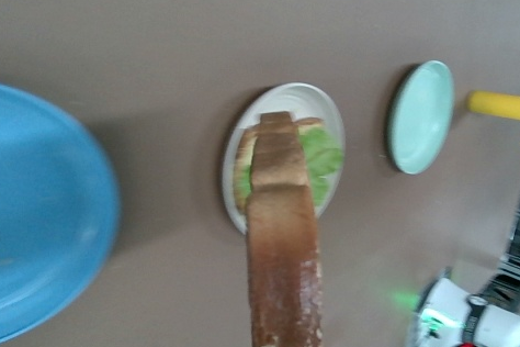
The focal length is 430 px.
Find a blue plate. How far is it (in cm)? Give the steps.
Position in the image: (43, 203)
Edge pixels: (42, 100), (42, 321)
Apparent size = 321 − 100 = 221 px
True size ≈ 18.3 cm
Depth = focal length × true size / apparent size = 430 × 18.3 / 221 = 35.6 cm
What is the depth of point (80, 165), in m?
0.35
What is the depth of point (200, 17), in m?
0.40
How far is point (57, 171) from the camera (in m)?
0.34
